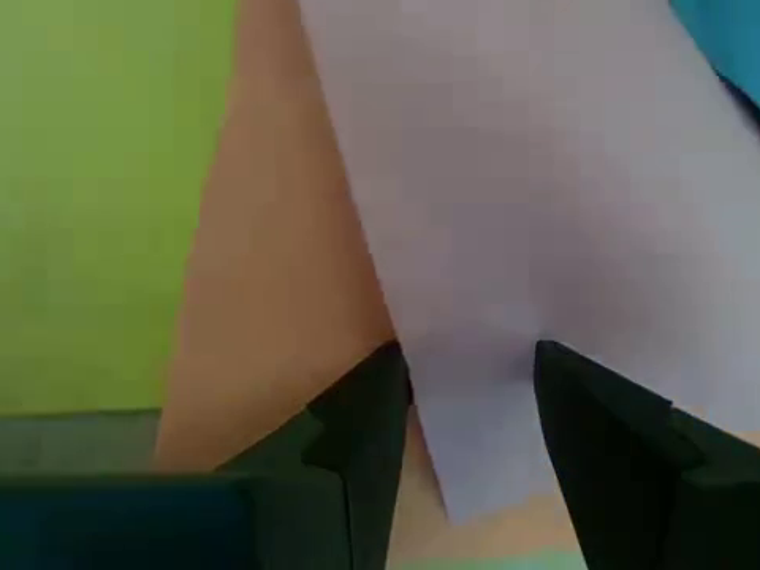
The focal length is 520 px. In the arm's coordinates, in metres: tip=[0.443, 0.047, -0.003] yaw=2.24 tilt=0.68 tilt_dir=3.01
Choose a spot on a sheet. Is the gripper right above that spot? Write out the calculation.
Sheet: at (591, 219)
Going straight down, the gripper lands at: (462, 372)
Gap right in the image: about 0.038 m
Gap up in the image: about 0.039 m
Image right, in the arm's axes = (cos(yaw), sin(yaw)) = (cos(2.24), sin(2.24)) = (-0.620, 0.784)
Image up, in the arm's axes = (-sin(yaw), cos(yaw)) = (-0.784, -0.620)
Move = gap right * image right + gap up * image up = 0.038 * (-0.620, 0.784) + 0.039 * (-0.784, -0.620) = (-0.054, 0.006) m
Goal = tip + move = (0.443, 0.047) + (-0.054, 0.006) = (0.389, 0.053) m
Length of the move = sqrt((-0.054)^2 + 0.006^2) = 0.054 m
Lined up (within 0.02 m)? 0.054 >= 0.02, so no
